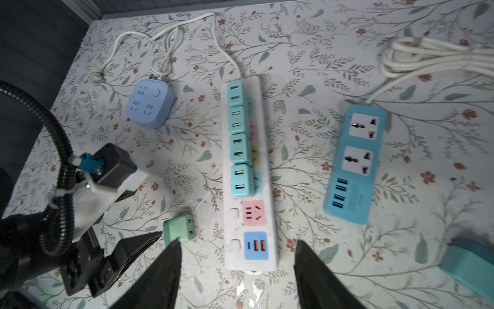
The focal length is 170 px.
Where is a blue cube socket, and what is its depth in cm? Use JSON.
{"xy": [240, 151], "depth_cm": 24.5}
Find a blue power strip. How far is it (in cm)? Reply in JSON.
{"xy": [349, 198], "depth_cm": 23.4}
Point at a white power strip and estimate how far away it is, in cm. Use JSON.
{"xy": [237, 262], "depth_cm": 25.2}
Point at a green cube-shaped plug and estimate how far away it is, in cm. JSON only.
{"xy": [177, 226], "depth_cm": 29.5}
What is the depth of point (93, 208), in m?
0.183
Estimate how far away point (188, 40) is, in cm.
44.0
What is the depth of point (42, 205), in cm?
43.4
